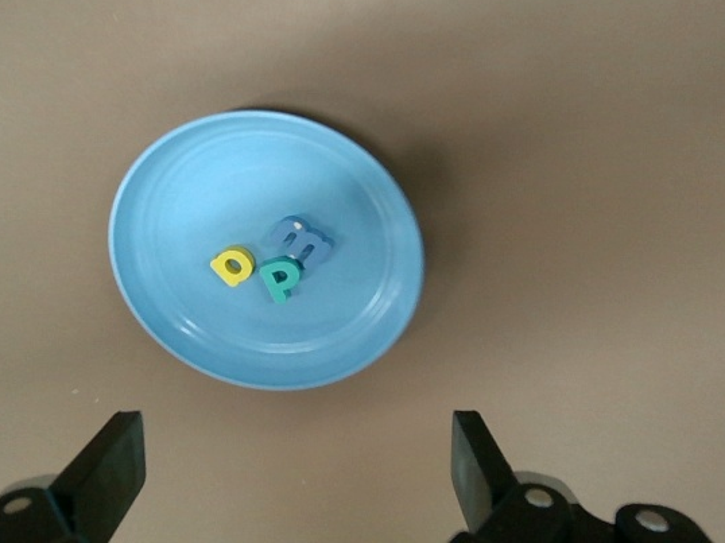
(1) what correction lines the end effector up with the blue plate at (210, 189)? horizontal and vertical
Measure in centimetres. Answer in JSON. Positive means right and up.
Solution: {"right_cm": -6.7, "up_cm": 7.0}
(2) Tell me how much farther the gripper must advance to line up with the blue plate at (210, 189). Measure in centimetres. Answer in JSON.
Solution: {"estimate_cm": 17.1}
